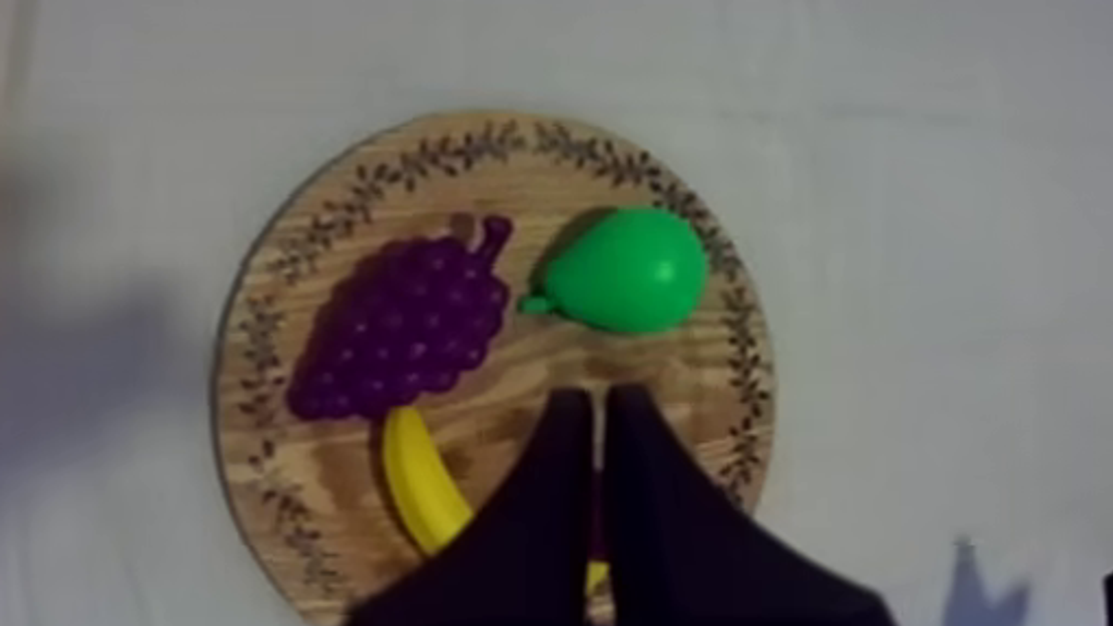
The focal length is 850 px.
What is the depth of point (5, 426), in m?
0.34
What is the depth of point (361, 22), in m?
0.45
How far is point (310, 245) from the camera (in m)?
0.41
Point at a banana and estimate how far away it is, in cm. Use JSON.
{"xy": [407, 454], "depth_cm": 39.6}
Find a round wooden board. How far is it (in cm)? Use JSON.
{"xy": [468, 164], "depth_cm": 45.1}
